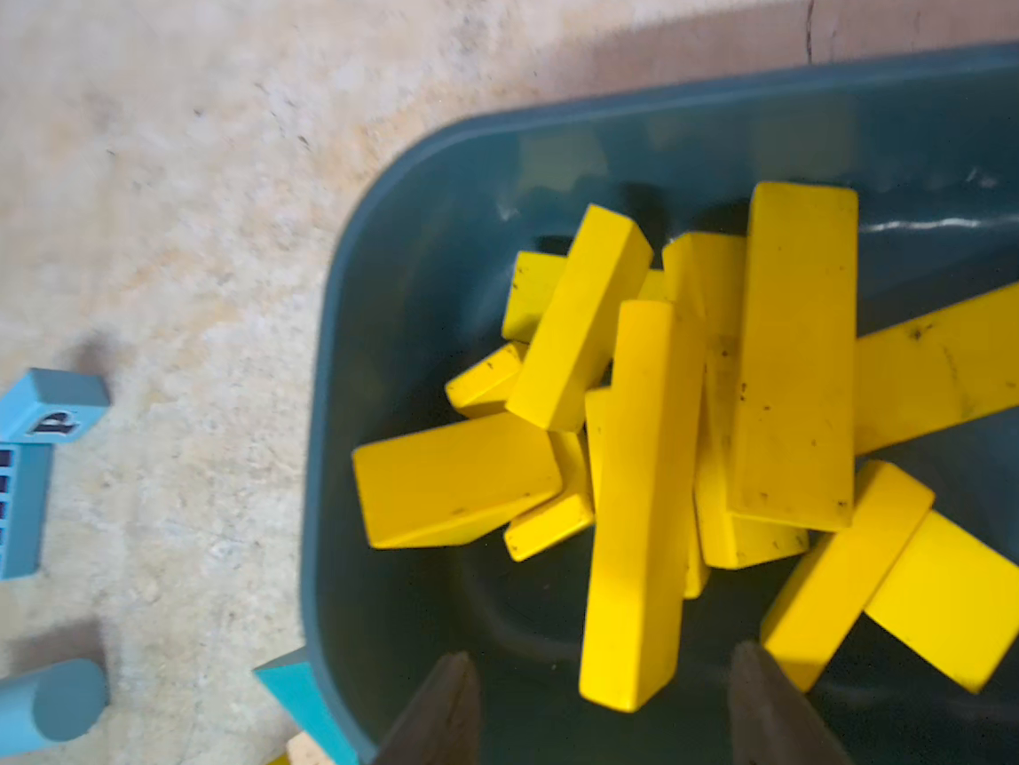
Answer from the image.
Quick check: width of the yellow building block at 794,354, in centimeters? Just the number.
3
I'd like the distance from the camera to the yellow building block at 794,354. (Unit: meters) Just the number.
0.16
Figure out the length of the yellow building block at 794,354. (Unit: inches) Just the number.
3
